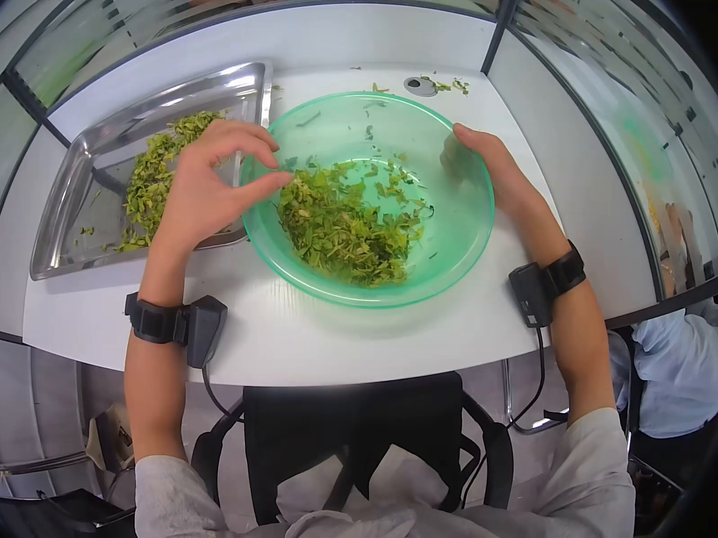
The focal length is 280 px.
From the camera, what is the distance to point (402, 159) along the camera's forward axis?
12.46 inches

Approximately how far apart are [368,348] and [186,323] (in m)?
0.175

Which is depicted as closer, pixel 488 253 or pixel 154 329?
pixel 154 329

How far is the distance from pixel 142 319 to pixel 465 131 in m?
0.350

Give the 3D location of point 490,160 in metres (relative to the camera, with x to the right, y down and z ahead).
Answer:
(0.131, -0.104, 0.234)

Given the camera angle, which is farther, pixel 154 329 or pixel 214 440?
pixel 214 440

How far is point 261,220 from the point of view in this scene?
22.1 centimetres

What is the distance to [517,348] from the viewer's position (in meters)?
0.263

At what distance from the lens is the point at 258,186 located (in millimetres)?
200

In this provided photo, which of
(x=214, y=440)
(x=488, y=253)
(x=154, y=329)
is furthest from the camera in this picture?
(x=214, y=440)

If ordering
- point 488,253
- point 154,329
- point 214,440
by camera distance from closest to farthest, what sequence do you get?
1. point 154,329
2. point 488,253
3. point 214,440

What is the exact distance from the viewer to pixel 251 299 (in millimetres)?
261

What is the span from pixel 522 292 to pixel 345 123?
1.007 feet

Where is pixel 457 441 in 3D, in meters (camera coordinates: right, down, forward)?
(0.192, 0.321, 0.418)

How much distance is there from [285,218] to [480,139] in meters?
0.214

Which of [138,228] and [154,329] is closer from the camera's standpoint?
[154,329]

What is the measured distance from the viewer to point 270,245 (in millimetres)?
211

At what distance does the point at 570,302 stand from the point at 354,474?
39.7 cm

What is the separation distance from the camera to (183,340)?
0.213 m

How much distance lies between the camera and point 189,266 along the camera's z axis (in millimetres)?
278

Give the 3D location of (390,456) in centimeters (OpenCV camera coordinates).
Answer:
(5.8, 30.5, 37.0)

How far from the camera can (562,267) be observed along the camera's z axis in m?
0.235

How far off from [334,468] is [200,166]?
1.531 feet
